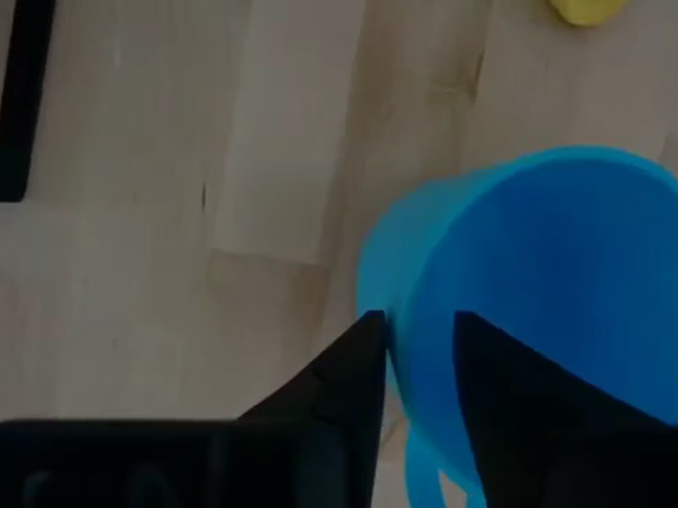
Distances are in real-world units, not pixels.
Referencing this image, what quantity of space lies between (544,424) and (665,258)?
7.6cm

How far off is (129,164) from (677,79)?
21.7 cm

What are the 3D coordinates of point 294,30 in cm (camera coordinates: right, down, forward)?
(-1.5, -7.6, 15.8)

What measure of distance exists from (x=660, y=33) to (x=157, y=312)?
22.5cm

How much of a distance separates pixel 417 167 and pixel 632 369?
0.096m

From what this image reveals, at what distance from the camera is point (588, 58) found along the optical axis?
173 millimetres

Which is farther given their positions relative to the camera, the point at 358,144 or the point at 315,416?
the point at 358,144

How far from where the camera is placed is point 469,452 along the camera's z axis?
0.317 ft

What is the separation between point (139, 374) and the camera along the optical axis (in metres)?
0.164

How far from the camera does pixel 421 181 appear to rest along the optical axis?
0.169 meters

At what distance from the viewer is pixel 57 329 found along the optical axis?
0.526 ft

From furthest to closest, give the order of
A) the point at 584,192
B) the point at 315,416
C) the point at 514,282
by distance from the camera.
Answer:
1. the point at 514,282
2. the point at 584,192
3. the point at 315,416

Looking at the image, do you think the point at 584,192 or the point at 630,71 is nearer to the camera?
the point at 584,192

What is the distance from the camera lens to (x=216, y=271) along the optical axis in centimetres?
16.3

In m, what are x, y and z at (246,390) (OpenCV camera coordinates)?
(-0.033, 0.049, 0.169)

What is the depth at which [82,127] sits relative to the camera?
0.154m

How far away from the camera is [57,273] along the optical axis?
6.23 inches

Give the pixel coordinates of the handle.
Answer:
(425, 480)
